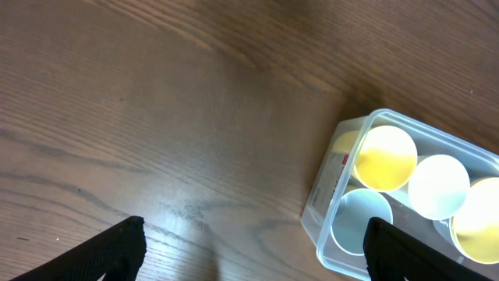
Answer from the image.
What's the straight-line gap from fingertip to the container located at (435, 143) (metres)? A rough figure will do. The gap is 0.31 metres.
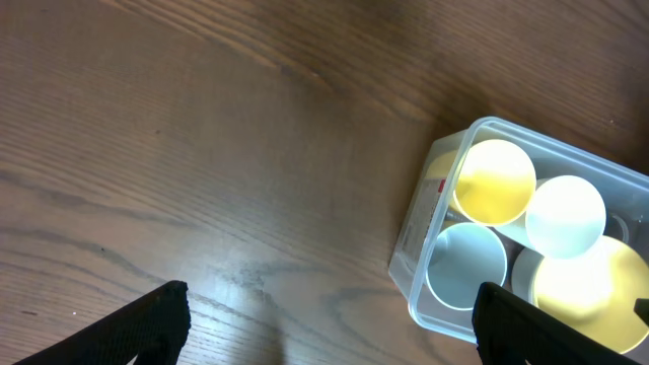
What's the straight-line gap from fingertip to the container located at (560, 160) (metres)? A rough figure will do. The gap is 0.30 metres.
